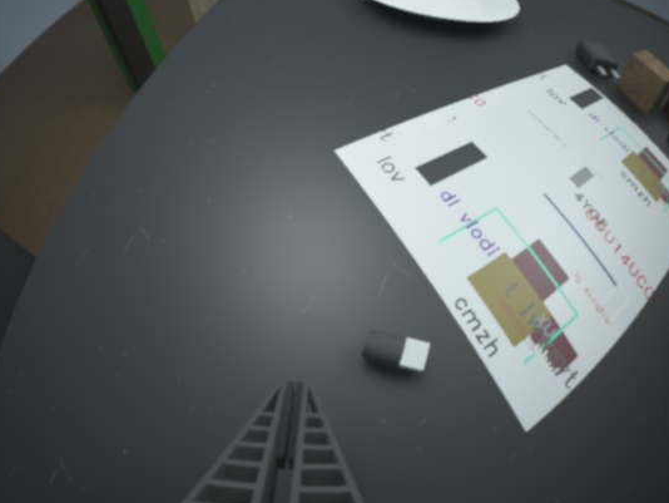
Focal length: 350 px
Query: Where's the cube at (x=645, y=82) relative to the claw, left or right?
A. left
B. right
Result: B
Query: Vertical offset of the cube at (x=645, y=82) w.r.t. gripper axis, end-effector frame.
A. 18.6 cm down
B. 18.6 cm up
Result: B
Query: Say whether the plug at (x=596, y=59) is less than 70 cm from the pincer tips.
A. No
B. Yes
Result: B
